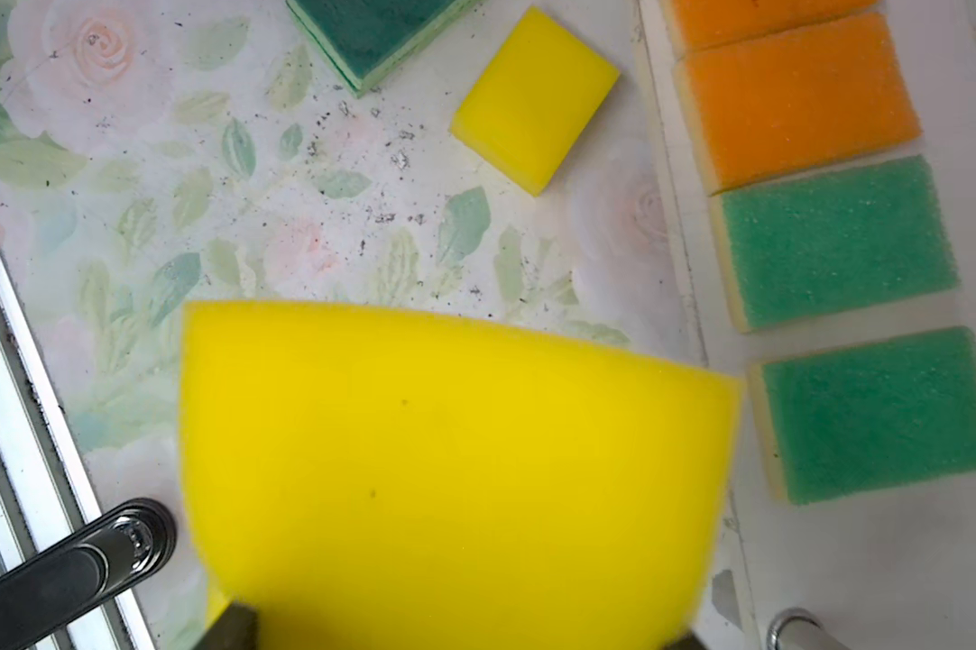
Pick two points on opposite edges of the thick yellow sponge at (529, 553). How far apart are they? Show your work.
True span ≈ 7.0 cm
Edges: (194, 542), (710, 560)
Span in the image = √((710 - 194)² + (560 - 542)²) = 516 px
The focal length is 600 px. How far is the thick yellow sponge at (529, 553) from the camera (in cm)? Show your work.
Distance = focal length · true span / span in the image = 600 · 7.0 / 516 = 8.1 cm
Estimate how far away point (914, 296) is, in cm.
31.4
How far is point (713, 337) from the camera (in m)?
0.32
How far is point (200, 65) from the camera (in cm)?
38.6
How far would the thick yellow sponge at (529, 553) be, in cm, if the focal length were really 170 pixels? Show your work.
Distance = focal length · true span / span in the image = 170 · 7.0 / 516 = 2.3 cm
